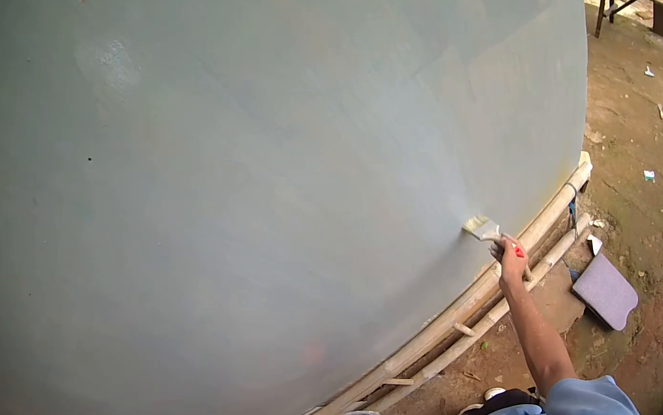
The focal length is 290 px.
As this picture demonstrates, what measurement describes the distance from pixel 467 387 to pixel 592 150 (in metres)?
1.74

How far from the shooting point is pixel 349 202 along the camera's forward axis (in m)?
0.50

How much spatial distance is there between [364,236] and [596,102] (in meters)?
2.35

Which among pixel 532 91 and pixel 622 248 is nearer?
pixel 532 91

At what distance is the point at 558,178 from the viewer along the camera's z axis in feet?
3.05

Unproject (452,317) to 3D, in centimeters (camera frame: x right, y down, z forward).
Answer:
(46.5, 42.8, 100.5)

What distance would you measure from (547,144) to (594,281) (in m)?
0.90

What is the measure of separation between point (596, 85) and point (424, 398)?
265.6 cm

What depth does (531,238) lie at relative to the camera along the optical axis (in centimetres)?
98.5

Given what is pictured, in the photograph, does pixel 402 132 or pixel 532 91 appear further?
pixel 532 91

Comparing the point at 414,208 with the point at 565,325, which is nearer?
the point at 414,208

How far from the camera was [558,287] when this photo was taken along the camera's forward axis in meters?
1.10

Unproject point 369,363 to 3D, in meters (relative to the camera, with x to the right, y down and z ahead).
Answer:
(0.145, 0.649, 1.085)

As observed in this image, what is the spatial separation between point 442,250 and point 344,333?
1.259 feet

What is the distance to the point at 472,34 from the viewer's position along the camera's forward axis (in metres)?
0.40

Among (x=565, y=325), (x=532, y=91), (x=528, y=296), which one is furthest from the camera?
(x=565, y=325)

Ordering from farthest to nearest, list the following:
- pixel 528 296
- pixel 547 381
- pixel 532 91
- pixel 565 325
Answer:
pixel 565 325
pixel 532 91
pixel 528 296
pixel 547 381

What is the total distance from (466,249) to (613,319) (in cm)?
100.9

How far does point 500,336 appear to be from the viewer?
1228 mm

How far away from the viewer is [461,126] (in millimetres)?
516

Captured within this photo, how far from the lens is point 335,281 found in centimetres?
62.7

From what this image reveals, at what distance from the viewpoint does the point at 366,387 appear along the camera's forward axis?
105.5 cm

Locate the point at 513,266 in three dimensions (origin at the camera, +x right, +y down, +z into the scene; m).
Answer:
(0.408, 0.130, 0.554)
